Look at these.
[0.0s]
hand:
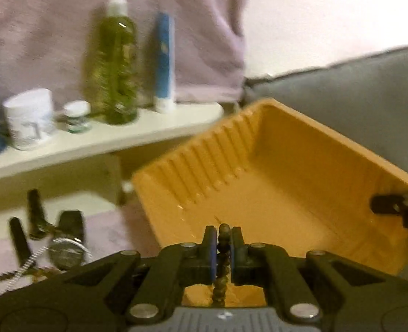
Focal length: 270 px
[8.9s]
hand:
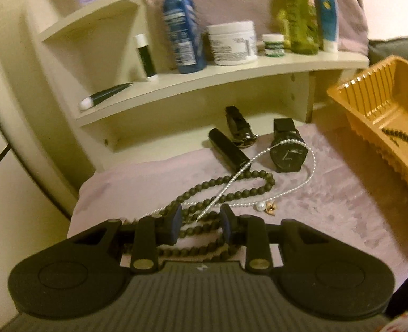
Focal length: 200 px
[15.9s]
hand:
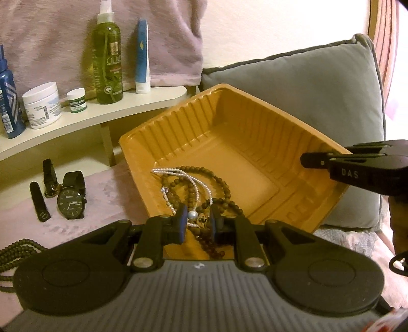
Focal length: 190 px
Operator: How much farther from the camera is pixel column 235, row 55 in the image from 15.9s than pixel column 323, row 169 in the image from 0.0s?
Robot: 174 millimeters
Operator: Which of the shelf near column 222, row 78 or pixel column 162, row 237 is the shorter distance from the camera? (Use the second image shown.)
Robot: pixel column 162, row 237
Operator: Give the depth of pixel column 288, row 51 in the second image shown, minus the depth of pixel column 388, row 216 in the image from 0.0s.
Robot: 43 millimeters
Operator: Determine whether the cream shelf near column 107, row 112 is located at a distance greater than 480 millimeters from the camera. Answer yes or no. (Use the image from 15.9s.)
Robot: no
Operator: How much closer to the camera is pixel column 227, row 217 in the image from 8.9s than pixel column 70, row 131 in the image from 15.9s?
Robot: 115 millimeters
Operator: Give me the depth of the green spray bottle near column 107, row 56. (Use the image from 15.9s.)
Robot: 228 millimeters
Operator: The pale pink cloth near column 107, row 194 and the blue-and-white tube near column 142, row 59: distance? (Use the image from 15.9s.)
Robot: 222 millimeters
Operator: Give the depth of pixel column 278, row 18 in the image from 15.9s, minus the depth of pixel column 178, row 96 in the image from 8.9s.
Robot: 133 millimeters
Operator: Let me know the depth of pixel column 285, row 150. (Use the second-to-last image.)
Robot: 198 millimeters
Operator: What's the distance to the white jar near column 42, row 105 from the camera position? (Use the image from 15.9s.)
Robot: 192 millimeters
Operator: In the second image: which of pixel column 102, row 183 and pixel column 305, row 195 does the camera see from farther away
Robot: pixel column 102, row 183
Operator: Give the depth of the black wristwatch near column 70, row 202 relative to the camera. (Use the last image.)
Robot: 203 millimeters
